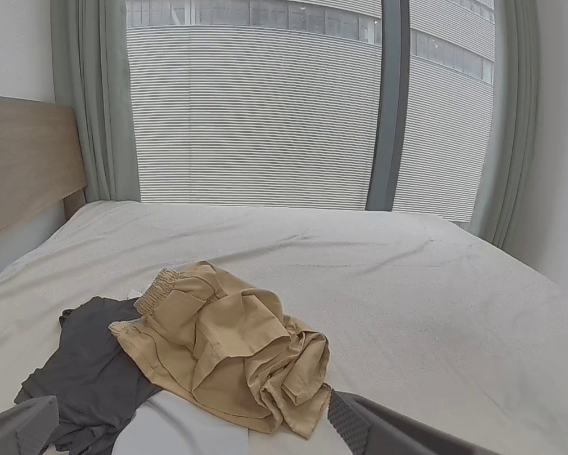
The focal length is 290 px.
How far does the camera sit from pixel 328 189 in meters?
1.749

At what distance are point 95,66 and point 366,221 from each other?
139.9cm

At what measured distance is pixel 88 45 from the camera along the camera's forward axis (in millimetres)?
964

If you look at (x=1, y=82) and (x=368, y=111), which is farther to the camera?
(x=368, y=111)

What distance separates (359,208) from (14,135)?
176.9 cm

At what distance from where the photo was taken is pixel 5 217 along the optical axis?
1.843 feet

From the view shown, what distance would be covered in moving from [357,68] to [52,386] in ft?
6.106

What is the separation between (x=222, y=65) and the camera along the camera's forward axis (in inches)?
53.83

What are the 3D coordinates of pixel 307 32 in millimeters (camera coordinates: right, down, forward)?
(180, -1016, 1448)

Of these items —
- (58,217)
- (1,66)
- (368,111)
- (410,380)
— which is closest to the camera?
(410,380)

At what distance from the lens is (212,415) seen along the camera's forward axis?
33.1 cm

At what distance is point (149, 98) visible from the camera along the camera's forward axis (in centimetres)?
129.2

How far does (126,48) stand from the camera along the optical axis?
1.054 metres

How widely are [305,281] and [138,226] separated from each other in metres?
0.618

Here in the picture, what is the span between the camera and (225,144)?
4.864 feet

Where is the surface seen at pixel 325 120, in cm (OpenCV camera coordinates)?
(24.7, -57.8, 162.3)

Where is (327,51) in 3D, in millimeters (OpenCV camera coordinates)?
(277, -934, 1510)

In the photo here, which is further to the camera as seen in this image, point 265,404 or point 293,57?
point 293,57

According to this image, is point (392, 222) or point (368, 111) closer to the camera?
point (392, 222)

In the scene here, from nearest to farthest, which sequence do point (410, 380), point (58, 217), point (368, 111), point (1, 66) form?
point (410, 380) → point (1, 66) → point (58, 217) → point (368, 111)

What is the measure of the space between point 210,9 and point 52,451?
173.4 cm

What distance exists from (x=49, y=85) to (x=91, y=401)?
1.351 metres

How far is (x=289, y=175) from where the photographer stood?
1.646m
